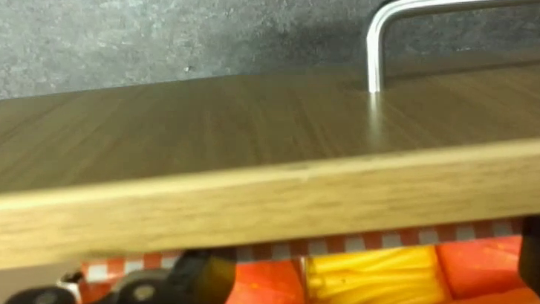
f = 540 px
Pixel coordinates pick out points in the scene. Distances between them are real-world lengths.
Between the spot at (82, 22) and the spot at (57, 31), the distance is 1.9 inches.
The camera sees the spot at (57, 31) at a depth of 37.3 inches.
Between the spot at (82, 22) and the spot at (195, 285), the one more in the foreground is the spot at (195, 285).
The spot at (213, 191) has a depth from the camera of 5.0 inches.
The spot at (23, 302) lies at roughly 4.1 inches from the camera.
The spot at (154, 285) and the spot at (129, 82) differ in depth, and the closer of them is the spot at (154, 285).
